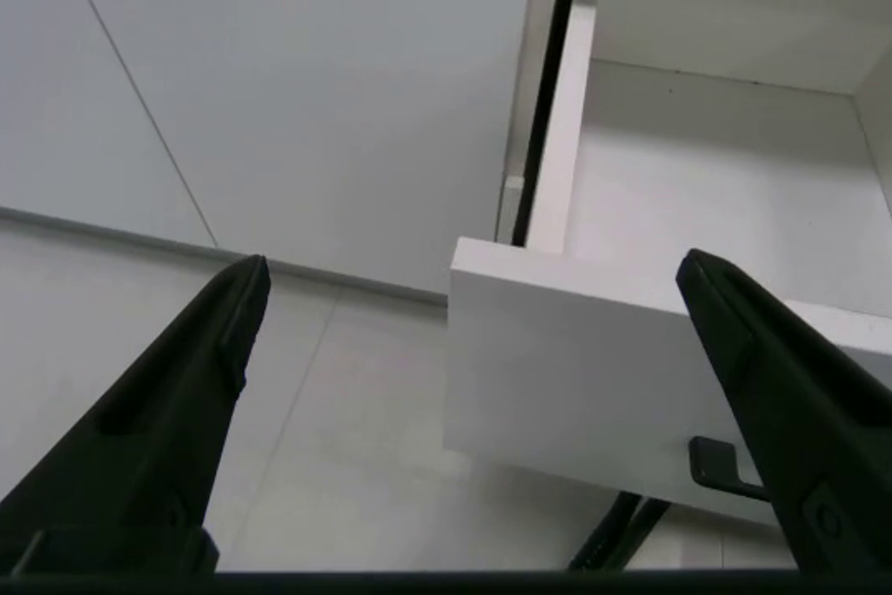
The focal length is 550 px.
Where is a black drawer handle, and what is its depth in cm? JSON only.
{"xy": [714, 463], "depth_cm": 28.5}
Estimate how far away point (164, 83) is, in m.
0.55
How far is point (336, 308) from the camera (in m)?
0.83
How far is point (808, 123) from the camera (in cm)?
53.9
